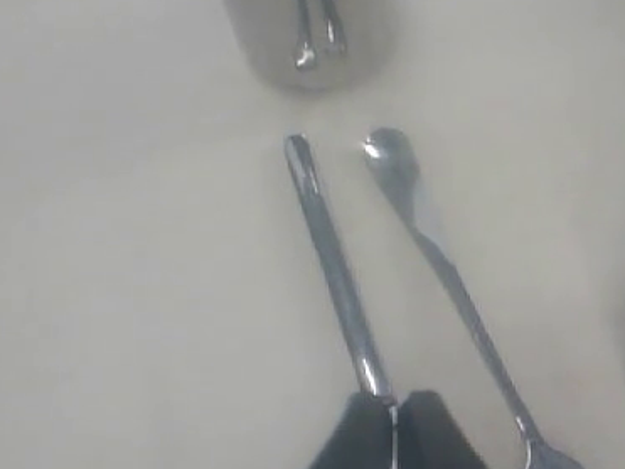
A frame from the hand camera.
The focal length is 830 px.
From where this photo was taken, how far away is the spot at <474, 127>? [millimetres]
333 millimetres
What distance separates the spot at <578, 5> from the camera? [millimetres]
352 millimetres
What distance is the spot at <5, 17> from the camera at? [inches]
15.1 inches
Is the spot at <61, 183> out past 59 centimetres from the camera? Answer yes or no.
no
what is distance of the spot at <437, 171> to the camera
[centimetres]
32.6 centimetres
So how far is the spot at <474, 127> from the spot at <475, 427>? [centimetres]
12.2 centimetres
